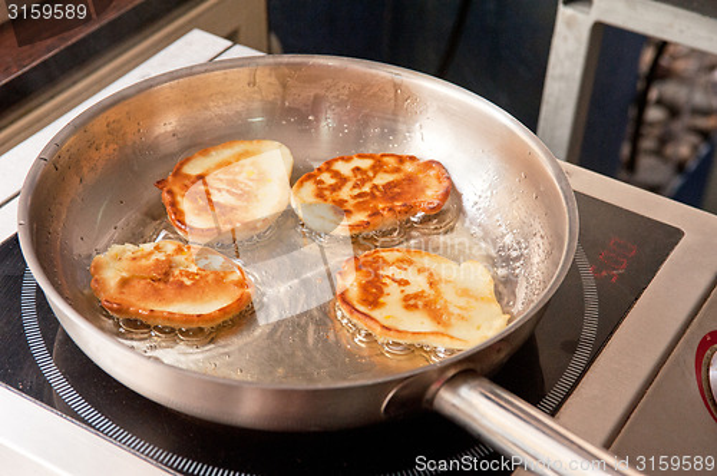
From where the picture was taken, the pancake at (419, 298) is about 23.6 inches away.
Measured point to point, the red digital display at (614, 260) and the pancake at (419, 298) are 4.5 inches apart.
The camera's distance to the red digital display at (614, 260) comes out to 25.0 inches.
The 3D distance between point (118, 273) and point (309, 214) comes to 4.5 inches.
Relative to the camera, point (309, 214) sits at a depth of 25.7 inches.
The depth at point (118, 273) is 23.7 inches.
